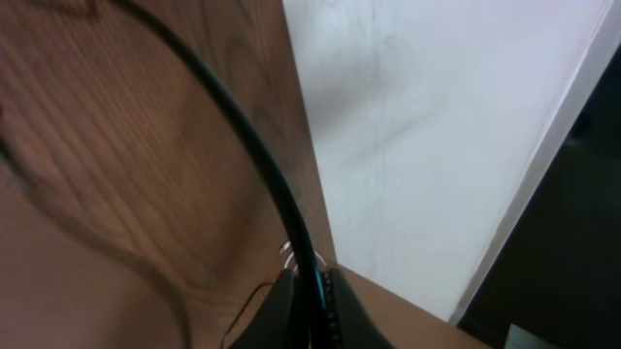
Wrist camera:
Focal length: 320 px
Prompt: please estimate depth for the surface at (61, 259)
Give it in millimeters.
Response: 313 millimeters

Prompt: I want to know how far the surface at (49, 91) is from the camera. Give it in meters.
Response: 0.259 meters

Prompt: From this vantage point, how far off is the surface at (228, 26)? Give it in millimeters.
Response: 379 millimeters

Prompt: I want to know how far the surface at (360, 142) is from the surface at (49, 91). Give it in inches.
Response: 16.5 inches

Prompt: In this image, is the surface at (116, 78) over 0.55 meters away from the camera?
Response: no

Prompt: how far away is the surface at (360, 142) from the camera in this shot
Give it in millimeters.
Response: 552 millimeters

